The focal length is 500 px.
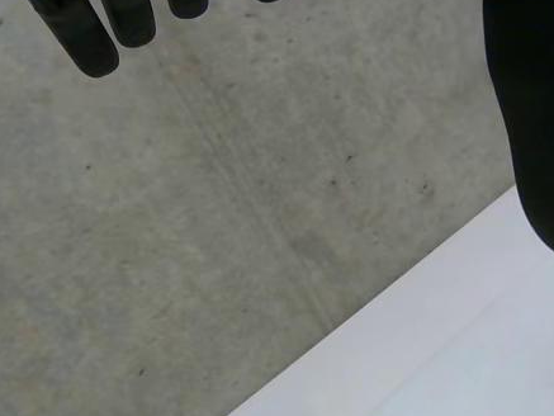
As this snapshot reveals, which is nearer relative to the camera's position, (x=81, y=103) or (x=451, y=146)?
(x=81, y=103)

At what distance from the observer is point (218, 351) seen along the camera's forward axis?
580 mm

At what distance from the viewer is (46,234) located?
51.9cm

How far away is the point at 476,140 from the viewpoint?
0.696 m

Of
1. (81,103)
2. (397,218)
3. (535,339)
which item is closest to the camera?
(535,339)

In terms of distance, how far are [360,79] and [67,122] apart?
35.6cm

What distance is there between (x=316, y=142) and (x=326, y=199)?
0.072 metres

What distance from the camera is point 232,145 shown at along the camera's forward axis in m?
0.583

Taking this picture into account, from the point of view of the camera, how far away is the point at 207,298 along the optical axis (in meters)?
0.575

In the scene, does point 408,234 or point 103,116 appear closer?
point 103,116

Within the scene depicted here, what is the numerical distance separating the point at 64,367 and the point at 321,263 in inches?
12.18

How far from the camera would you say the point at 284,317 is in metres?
0.606

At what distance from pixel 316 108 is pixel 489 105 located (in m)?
0.273

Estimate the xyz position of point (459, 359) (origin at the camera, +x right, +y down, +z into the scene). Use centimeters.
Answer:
(16.2, 13.4, 44.3)

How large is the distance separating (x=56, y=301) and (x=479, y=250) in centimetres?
48.2

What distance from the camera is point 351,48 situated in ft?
2.073

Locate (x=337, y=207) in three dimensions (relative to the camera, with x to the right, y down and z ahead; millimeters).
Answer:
(77, -1, 628)

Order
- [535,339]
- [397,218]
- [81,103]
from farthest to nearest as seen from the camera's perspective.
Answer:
1. [397,218]
2. [81,103]
3. [535,339]

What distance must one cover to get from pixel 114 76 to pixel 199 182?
14.8cm

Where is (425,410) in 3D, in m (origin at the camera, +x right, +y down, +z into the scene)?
(0.121, 0.165, 0.409)

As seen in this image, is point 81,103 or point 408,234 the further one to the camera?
point 408,234

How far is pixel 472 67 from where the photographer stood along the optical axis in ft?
2.277

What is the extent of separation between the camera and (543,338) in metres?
0.412
